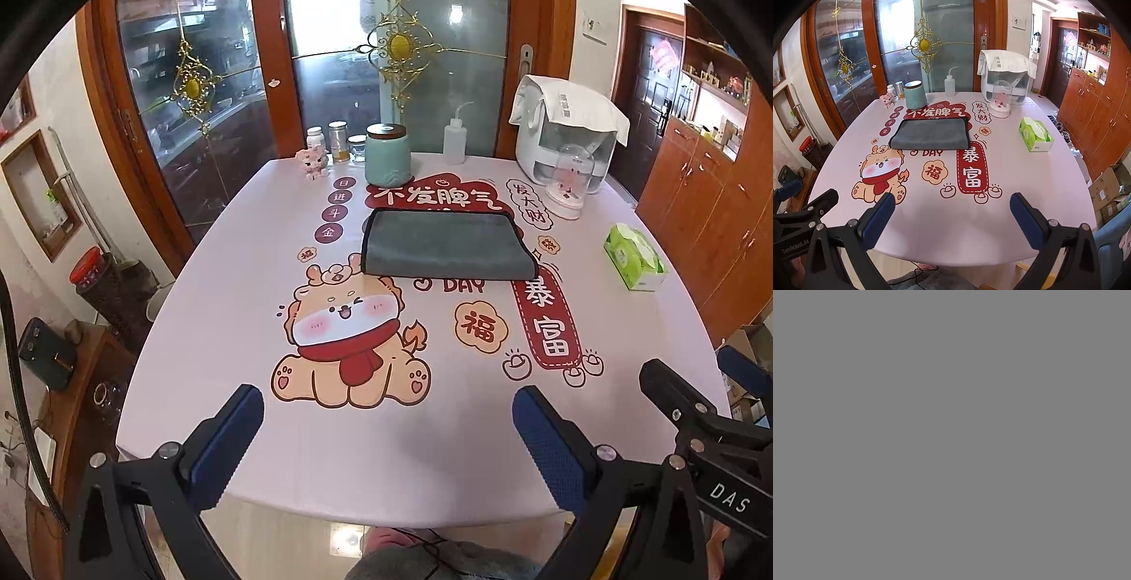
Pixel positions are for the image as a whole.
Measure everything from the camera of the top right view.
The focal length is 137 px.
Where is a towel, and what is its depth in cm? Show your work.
Pixel: (929, 133)
Edge pixels: (891, 136), (968, 132)
Size in pixels = √((968 − 891)² + (136 − 132)²) = 77 px
Real size ≈ 30.0 cm
Depth = focal length × real size ÷ size in pixels = 137 × 30.0 ÷ 77 = 53.4 cm
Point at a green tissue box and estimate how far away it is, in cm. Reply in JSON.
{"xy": [1036, 135], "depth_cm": 42.0}
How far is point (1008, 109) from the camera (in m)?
0.586
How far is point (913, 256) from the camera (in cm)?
24.9
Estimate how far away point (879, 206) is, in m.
0.086
